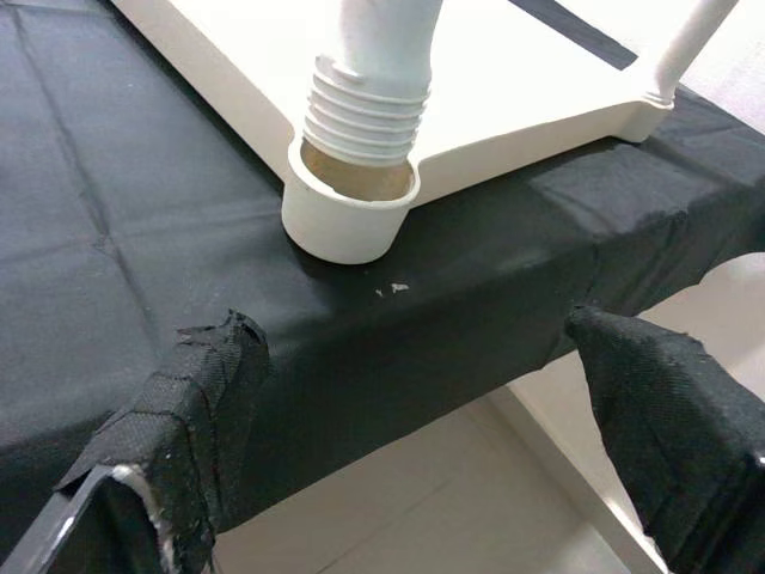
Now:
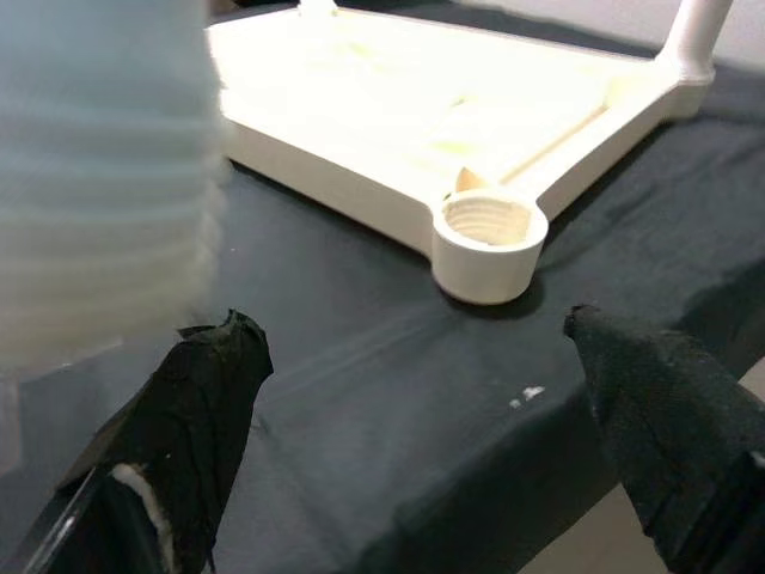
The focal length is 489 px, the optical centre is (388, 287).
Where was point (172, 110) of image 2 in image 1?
out of view
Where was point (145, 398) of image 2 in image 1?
on the gripper
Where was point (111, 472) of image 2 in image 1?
on the gripper
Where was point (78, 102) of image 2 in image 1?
out of view
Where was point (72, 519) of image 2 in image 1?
on the gripper
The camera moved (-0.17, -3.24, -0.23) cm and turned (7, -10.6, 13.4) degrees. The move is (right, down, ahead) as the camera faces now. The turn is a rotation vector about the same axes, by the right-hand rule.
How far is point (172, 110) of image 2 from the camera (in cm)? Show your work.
Same point in image 1: out of view, so can't triangulate
Depth by eye ≈ 7.7 cm
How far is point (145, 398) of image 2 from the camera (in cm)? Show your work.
Same point in image 1: it moves with the camera, so can't triangulate
Depth by eye ≈ 6.9 cm
